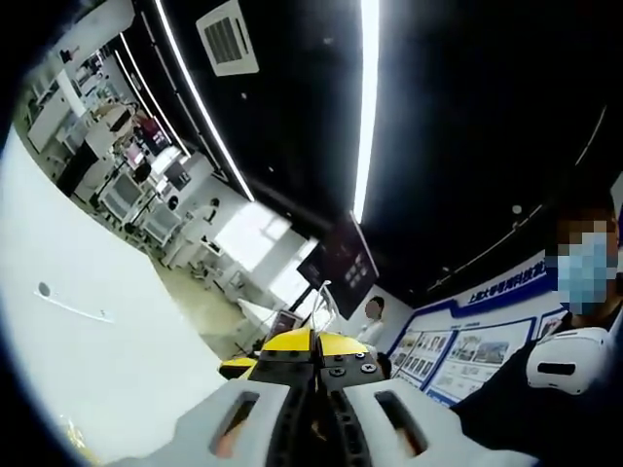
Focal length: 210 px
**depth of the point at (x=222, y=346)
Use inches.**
85.6

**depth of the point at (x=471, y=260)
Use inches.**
83.5

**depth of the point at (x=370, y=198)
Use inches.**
111.9

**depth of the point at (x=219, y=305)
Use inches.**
146.2

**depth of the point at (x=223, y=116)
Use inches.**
129.5

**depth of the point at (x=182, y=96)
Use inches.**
135.2

